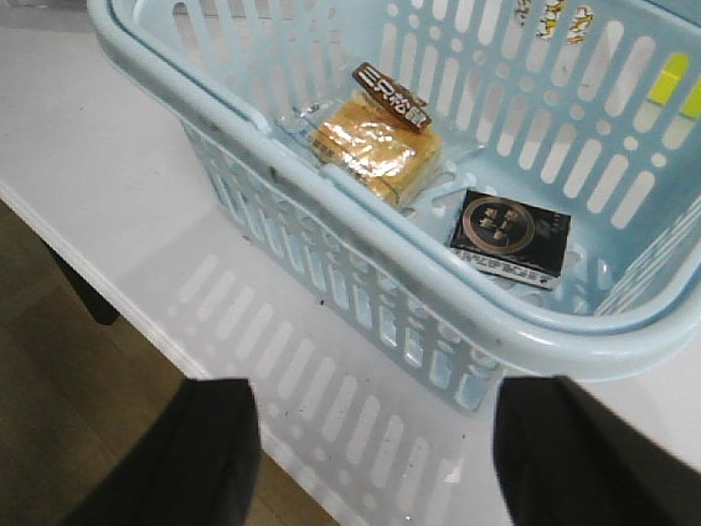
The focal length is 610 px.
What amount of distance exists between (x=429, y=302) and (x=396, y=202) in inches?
8.18

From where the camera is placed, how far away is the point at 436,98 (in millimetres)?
460

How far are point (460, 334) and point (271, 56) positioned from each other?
27.0cm

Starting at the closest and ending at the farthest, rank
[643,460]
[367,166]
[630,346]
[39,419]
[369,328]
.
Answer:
[643,460] → [630,346] → [369,328] → [367,166] → [39,419]

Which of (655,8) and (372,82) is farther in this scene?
(372,82)

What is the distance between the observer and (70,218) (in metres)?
0.453

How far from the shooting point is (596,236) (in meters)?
0.428

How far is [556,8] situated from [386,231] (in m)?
0.216

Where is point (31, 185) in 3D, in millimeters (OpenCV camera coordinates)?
(-241, -59, 470)

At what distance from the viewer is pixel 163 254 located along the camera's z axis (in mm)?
437

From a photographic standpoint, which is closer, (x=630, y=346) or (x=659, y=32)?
(x=630, y=346)

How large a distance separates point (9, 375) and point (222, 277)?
948 millimetres

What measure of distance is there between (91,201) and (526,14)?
330 mm

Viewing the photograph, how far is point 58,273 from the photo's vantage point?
1.286 metres

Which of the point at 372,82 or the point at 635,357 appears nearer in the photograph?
the point at 635,357

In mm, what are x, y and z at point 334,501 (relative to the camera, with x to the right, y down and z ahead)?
(-9, 136, 351)

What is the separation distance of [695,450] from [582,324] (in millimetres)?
228

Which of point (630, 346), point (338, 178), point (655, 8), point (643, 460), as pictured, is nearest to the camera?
point (643, 460)

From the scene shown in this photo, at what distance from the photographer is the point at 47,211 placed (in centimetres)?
45.7

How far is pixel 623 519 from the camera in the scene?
0.248ft

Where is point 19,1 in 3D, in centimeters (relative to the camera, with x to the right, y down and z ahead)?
(-31.1, -24.5, 58.3)

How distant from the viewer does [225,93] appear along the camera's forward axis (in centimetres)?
26.1

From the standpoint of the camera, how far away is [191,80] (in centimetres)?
26.9
